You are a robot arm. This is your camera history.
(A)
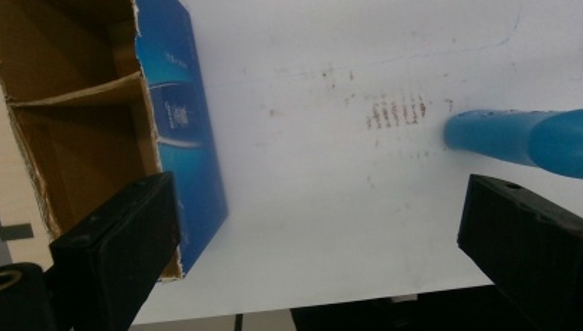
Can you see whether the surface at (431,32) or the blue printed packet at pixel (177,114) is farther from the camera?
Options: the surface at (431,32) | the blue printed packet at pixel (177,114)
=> the surface at (431,32)
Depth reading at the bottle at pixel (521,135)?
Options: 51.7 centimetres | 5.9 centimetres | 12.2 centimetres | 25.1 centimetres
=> 25.1 centimetres
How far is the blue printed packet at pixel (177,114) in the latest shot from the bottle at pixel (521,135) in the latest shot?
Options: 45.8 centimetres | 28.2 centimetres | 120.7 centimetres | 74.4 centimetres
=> 28.2 centimetres
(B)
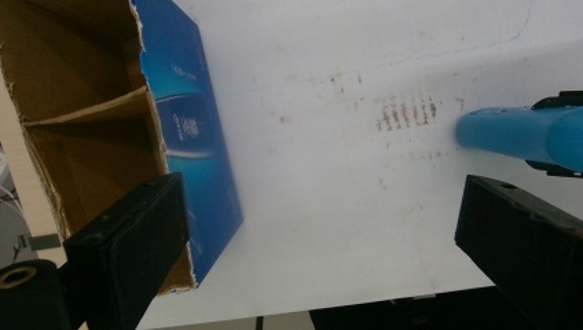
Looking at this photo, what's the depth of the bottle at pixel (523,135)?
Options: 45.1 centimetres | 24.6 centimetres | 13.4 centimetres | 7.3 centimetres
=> 24.6 centimetres
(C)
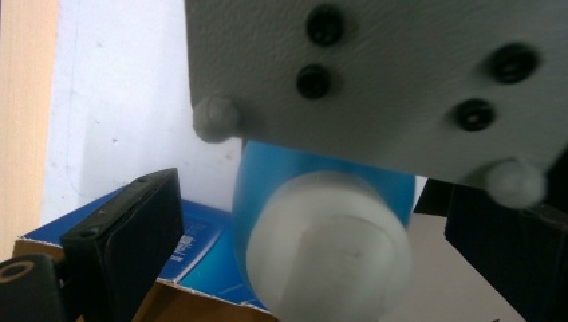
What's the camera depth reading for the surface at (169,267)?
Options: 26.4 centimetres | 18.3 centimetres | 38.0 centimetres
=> 26.4 centimetres
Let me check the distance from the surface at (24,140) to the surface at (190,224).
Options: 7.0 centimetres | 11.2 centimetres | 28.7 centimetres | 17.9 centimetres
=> 28.7 centimetres
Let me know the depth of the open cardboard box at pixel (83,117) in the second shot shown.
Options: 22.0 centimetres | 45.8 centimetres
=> 22.0 centimetres
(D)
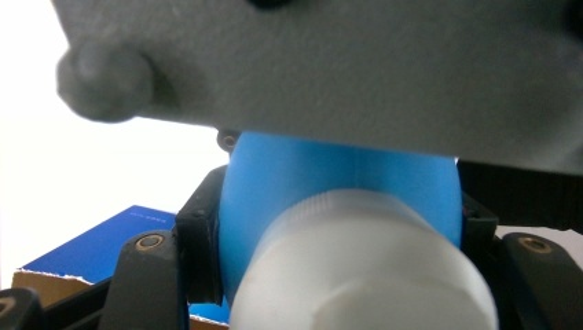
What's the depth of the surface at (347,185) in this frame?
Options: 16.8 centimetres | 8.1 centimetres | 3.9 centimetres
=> 8.1 centimetres
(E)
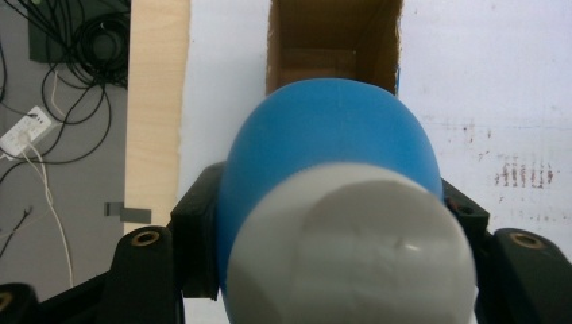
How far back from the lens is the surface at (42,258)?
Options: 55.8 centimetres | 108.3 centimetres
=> 108.3 centimetres
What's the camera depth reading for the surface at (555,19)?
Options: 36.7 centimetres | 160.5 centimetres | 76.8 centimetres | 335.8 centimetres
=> 36.7 centimetres
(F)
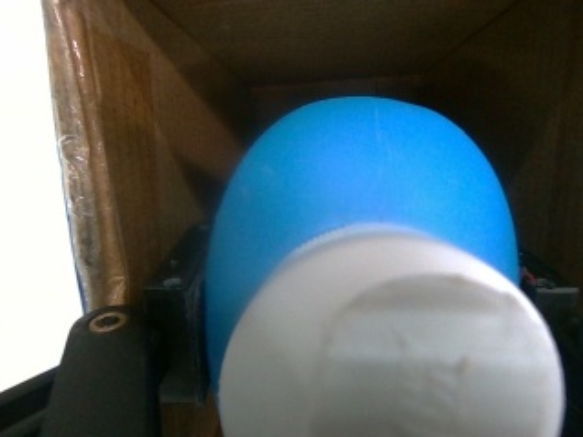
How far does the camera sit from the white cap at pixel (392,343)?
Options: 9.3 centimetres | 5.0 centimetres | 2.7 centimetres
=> 5.0 centimetres
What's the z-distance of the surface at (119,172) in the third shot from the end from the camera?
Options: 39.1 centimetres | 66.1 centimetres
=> 39.1 centimetres
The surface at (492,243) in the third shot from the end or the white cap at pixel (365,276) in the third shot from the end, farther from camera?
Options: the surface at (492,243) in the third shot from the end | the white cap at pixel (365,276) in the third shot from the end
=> the surface at (492,243) in the third shot from the end
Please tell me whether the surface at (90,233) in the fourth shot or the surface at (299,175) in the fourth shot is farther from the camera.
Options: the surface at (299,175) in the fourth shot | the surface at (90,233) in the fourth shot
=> the surface at (90,233) in the fourth shot
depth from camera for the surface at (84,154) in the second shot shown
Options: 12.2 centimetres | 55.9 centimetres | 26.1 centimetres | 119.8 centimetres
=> 26.1 centimetres
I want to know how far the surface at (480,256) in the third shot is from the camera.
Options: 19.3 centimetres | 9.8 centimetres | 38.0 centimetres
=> 9.8 centimetres
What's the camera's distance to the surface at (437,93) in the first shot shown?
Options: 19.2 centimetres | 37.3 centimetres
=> 37.3 centimetres
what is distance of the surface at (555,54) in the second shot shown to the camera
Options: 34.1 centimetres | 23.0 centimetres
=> 34.1 centimetres
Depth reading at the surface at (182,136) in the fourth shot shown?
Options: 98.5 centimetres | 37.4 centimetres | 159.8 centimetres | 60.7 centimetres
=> 37.4 centimetres
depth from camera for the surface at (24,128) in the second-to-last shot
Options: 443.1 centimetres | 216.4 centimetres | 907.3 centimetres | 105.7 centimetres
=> 105.7 centimetres
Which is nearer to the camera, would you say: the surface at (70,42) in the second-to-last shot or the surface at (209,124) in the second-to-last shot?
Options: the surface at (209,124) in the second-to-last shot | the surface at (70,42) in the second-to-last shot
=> the surface at (209,124) in the second-to-last shot
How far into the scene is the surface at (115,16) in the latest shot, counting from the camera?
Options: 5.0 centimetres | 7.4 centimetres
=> 7.4 centimetres
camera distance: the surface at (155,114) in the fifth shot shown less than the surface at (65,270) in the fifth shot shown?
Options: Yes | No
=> Yes
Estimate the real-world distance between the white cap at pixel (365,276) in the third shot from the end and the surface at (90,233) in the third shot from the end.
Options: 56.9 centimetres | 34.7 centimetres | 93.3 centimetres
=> 34.7 centimetres
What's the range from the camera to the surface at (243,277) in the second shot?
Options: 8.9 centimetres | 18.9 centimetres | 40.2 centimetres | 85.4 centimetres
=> 40.2 centimetres
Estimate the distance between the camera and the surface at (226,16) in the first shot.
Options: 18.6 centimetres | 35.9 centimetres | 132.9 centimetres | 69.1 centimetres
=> 35.9 centimetres
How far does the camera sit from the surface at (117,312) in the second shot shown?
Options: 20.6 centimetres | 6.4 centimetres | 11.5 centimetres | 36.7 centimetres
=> 6.4 centimetres
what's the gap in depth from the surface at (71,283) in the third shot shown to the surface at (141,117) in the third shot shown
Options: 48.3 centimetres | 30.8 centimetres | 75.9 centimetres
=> 30.8 centimetres
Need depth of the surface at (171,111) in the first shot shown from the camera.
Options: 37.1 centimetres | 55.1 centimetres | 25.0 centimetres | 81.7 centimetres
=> 25.0 centimetres
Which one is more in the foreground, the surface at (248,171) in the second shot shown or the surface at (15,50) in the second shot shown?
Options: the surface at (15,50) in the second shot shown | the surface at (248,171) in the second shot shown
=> the surface at (15,50) in the second shot shown
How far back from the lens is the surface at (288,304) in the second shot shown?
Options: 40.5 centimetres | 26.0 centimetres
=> 40.5 centimetres
